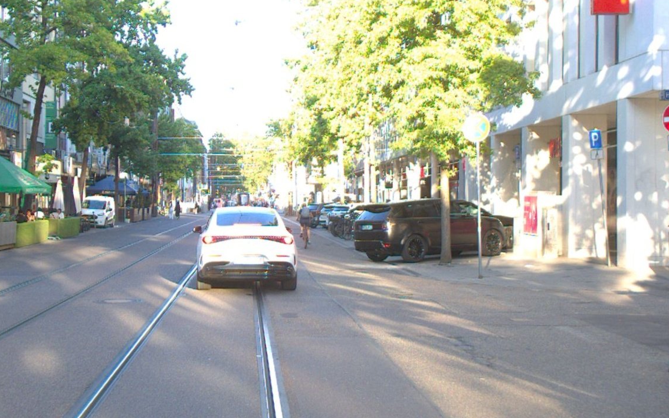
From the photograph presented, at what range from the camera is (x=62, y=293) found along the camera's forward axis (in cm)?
1641

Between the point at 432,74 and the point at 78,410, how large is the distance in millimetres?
19484

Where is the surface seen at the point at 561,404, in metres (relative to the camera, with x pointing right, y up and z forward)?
(1.81, -1.49, 7.80)

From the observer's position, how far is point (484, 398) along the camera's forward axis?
7.92 m

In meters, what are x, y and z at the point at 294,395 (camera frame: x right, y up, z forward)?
(-0.33, -1.46, 7.78)

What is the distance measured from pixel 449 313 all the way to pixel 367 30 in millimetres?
14182

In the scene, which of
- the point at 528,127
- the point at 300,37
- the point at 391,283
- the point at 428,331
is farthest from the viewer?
the point at 300,37

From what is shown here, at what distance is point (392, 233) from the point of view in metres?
27.1

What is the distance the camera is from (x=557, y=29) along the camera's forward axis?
2819 cm

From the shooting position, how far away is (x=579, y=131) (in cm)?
2676

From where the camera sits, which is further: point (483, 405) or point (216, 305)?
point (216, 305)

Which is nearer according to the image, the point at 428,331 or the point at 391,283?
the point at 428,331

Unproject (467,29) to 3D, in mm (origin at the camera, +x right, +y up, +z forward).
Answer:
(3774, 4883, 27502)

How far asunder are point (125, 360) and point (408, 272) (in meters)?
14.9

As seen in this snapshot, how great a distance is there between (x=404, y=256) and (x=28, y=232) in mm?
15701

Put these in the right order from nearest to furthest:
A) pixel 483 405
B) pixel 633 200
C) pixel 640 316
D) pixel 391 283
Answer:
pixel 483 405 < pixel 640 316 < pixel 391 283 < pixel 633 200

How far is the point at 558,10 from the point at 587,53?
3.08m

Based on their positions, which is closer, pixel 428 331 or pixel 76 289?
pixel 428 331

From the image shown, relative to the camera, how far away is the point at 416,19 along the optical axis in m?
25.1

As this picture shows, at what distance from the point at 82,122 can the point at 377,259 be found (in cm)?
2893

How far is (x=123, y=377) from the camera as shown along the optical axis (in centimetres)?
840

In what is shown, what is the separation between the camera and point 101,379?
8.38 m

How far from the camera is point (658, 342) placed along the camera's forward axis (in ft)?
38.0
